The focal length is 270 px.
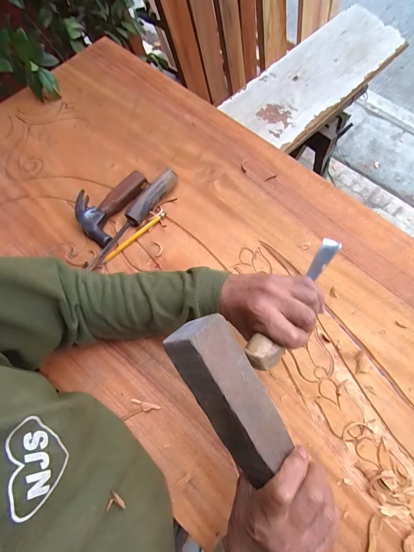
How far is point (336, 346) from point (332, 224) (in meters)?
0.223

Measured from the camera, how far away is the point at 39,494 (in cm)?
20.5

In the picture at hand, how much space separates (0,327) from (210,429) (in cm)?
28.4

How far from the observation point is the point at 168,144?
59.6cm

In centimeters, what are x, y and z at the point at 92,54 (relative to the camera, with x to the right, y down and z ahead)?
(-25.7, -50.6, 72.5)

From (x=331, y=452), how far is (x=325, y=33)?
3.111 feet

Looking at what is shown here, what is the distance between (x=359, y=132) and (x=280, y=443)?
2.251 metres

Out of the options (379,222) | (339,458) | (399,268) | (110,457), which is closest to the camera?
(110,457)

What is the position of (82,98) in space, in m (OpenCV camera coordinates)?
(-0.266, -0.381, 0.675)

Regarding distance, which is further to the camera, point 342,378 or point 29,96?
point 29,96

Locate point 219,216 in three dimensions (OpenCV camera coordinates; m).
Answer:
(0.028, -0.105, 0.522)

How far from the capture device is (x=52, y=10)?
2.554 ft

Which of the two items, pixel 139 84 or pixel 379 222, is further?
pixel 139 84

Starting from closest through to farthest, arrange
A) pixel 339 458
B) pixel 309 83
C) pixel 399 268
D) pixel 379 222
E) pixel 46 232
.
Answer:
1. pixel 339 458
2. pixel 399 268
3. pixel 379 222
4. pixel 46 232
5. pixel 309 83

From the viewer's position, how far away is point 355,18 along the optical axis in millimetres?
726

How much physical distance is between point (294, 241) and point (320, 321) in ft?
0.499

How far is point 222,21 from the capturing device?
3.669ft

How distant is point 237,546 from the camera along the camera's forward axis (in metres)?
0.238

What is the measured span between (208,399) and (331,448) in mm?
247

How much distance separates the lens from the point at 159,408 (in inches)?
15.33

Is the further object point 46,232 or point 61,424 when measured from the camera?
point 46,232

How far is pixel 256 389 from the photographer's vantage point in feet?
0.768

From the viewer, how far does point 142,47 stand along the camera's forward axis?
98.6cm
